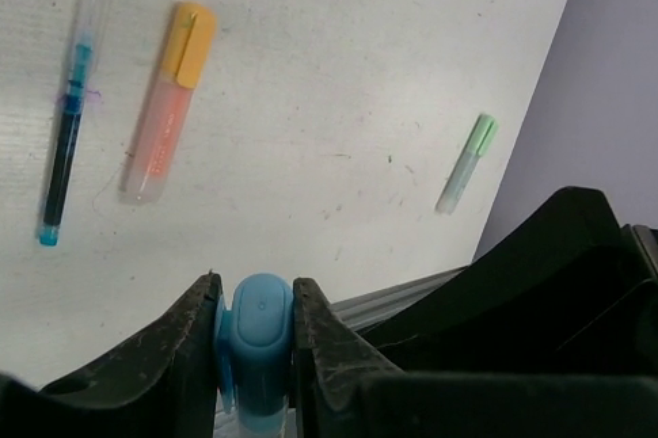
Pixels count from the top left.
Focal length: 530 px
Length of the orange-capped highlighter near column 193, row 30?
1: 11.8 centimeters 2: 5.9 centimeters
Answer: 1: 11.8 centimeters
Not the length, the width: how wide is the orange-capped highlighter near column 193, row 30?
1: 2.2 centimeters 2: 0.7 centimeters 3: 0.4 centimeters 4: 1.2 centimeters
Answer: 1: 2.2 centimeters
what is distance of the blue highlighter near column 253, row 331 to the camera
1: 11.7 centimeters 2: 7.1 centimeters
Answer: 1: 11.7 centimeters
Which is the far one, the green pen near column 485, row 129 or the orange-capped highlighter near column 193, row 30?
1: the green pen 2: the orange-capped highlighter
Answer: 1: the green pen
